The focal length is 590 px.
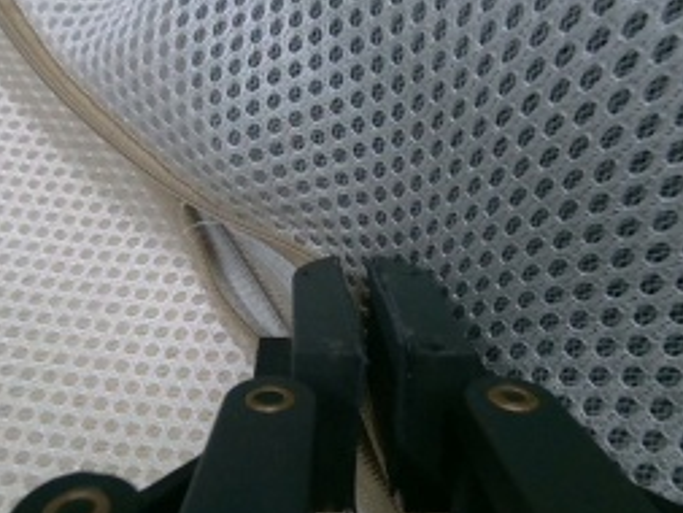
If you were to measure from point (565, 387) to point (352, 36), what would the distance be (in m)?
0.061

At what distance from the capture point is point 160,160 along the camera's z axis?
0.117 m

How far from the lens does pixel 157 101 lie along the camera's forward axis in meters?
0.125

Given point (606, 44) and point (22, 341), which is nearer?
point (606, 44)

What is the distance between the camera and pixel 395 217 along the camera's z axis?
99 millimetres

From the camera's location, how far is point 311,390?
76mm

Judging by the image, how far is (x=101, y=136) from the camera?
124 millimetres

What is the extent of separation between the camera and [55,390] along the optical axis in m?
0.099

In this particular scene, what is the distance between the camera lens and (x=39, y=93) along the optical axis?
13.5cm

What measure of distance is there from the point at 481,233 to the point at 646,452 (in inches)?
1.48

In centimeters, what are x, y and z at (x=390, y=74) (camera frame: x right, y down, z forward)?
(0.8, -3.1, 10.1)

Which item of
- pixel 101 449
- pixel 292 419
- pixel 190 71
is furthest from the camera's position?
pixel 190 71

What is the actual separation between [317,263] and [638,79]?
0.182 feet

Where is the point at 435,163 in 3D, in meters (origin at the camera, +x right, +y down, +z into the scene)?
(0.017, -0.017, 0.107)

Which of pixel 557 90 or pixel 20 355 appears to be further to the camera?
pixel 20 355

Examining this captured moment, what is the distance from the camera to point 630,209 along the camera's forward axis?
0.247ft

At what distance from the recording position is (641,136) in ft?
0.238

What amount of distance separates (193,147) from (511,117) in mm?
70

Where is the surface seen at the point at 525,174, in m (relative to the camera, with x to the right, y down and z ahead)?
(0.025, -0.011, 0.083)

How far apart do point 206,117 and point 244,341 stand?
1.91 inches

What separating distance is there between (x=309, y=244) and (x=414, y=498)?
5.0 centimetres

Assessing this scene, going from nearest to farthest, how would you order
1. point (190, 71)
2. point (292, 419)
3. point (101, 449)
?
1. point (292, 419)
2. point (101, 449)
3. point (190, 71)

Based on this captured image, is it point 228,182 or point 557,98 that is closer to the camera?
point 557,98
